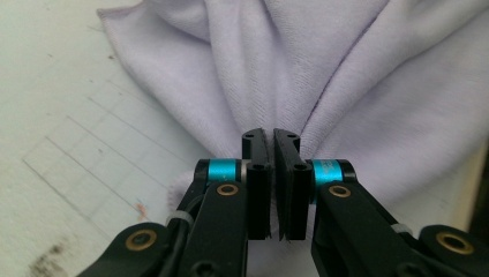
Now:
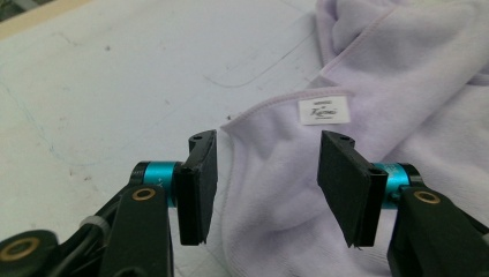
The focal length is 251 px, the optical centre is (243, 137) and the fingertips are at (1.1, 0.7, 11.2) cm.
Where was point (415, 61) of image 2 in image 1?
out of view
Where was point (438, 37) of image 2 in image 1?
out of view
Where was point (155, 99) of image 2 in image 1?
[37, 55]
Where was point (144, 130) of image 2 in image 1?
[28, 85]
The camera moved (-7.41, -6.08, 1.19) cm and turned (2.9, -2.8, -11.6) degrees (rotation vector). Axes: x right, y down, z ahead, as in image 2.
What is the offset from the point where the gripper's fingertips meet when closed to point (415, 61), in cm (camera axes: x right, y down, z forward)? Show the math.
Same point in image 1: out of view, so can't triangulate
Estimated depth ~ 18.5 cm
Right of the camera ~ 12.9 cm
Down from the camera ~ -5.7 cm
Offset = (right, down, depth) - fingertips = (12.9, -5.7, 18.5) - (1.1, 0.7, 11.2) = (11.8, -6.4, 7.3) cm
If I closed now, would that point be between the fingertips? no
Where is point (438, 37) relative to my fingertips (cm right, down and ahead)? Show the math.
Same point in image 1: out of view, so can't triangulate
Estimated depth ~ 18.3 cm
Right of the camera ~ 14.5 cm
Down from the camera ~ -7.4 cm
Offset = (right, down, depth) - fingertips = (14.5, -7.4, 18.3) - (1.1, 0.7, 11.2) = (13.4, -8.1, 7.1) cm
If I closed now, would that point be between the fingertips? no
